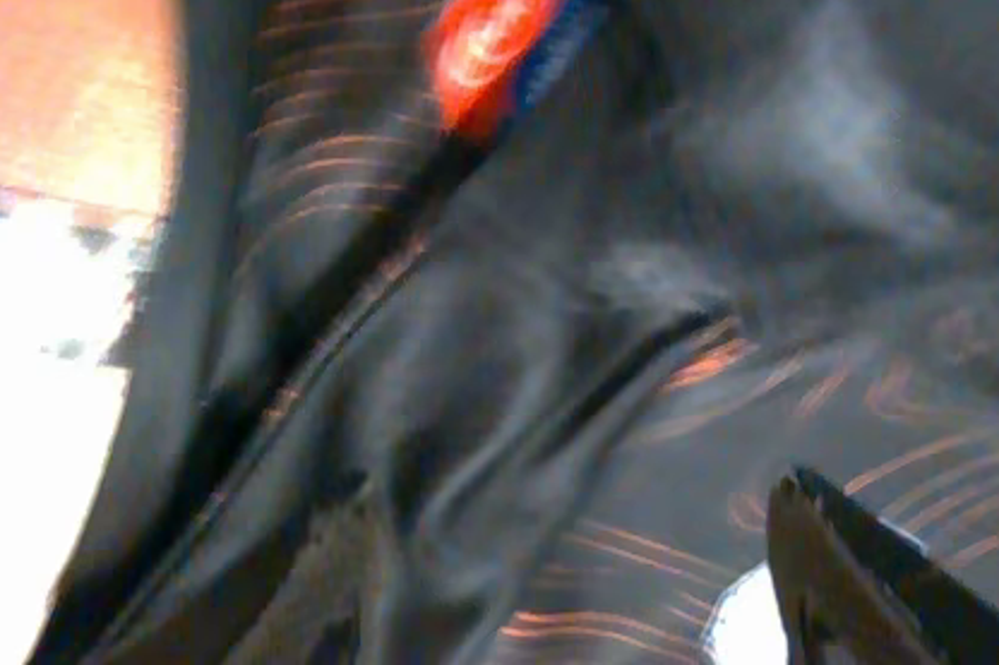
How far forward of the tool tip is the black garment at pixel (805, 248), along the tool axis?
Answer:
0.11 m
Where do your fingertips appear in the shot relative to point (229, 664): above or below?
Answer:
above
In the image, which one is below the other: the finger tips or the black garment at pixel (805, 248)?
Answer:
the finger tips
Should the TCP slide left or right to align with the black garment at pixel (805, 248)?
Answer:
right
